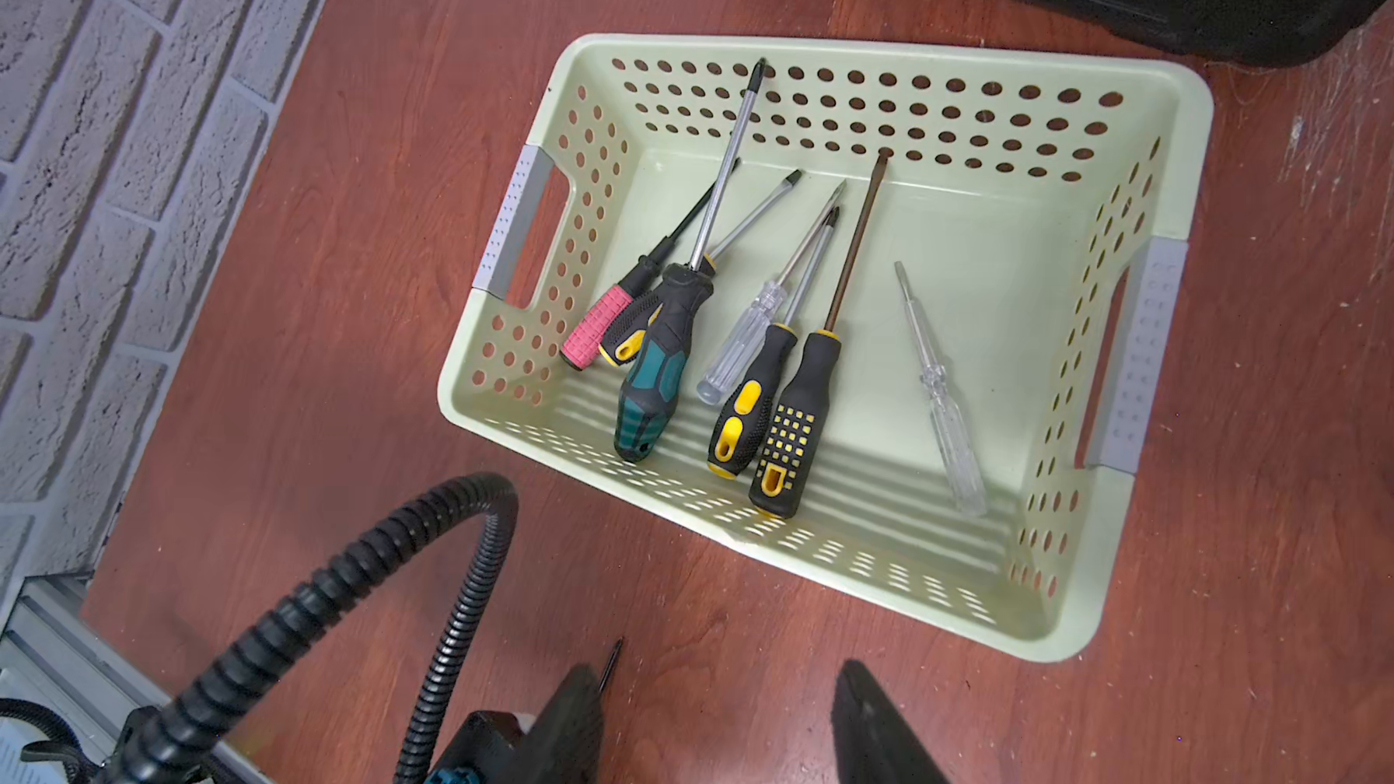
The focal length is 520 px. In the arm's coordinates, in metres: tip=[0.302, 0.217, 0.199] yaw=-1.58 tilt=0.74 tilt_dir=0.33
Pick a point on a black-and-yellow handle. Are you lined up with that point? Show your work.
Black-and-yellow handle: at (743, 419)
Where the gripper would land if it went straight down: (835, 591)
Offset right in the image ~ -0.043 m
Offset up in the image ~ 0.081 m
Image right, in the arm's axes = (cos(yaw), sin(yaw)) = (cos(-1.58), sin(-1.58)) = (-0.009, -1.000)
Image up, in the arm's axes = (-sin(yaw), cos(yaw)) = (1.000, -0.009)
Move = offset right * image right + offset up * image up = -0.043 * (-0.009, -1.000) + 0.081 * (1.000, -0.009) = (0.081, 0.042) m
Goal = tip + move = (0.302, 0.217) + (0.081, 0.042) = (0.383, 0.259) m
Length of the move = sqrt(0.081**2 + 0.042**2) = 0.091 m
Lined up (within 0.02 m)? 0.091 >= 0.02, so no
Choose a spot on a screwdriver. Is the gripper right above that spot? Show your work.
Screwdriver: at (801, 413)
Where the gripper would land if it went straight down: (835, 591)
Offset right in the image ~ -0.012 m
Offset up in the image ~ 0.082 m
Image right, in the arm's axes = (cos(yaw), sin(yaw)) = (cos(-1.58), sin(-1.58)) = (-0.009, -1.000)
Image up, in the arm's axes = (-sin(yaw), cos(yaw)) = (1.000, -0.009)
Move = offset right * image right + offset up * image up = -0.012 * (-0.009, -1.000) + 0.082 * (1.000, -0.009) = (0.082, 0.011) m
Goal = tip + move = (0.302, 0.217) + (0.082, 0.011) = (0.384, 0.228) m
Length of the move = sqrt(0.082**2 + 0.011**2) = 0.083 m
Lined up (within 0.02 m)? 0.083 >= 0.02, so no
